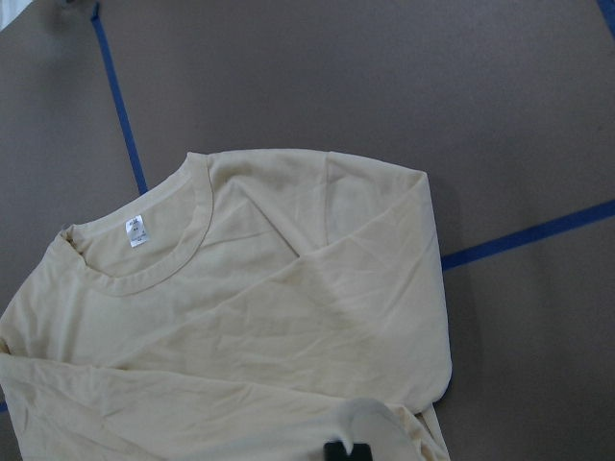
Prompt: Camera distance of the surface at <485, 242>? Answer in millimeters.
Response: Depth: 317 millimeters.

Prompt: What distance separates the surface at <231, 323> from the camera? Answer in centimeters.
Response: 37.9 centimeters from the camera.

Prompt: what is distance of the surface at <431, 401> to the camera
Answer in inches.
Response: I'd estimate 12.8 inches.

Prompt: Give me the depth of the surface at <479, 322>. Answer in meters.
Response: I'd say 0.317 meters.

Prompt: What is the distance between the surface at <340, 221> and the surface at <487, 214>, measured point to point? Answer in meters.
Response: It's about 0.108 meters.

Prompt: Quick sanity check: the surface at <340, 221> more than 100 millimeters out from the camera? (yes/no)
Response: yes

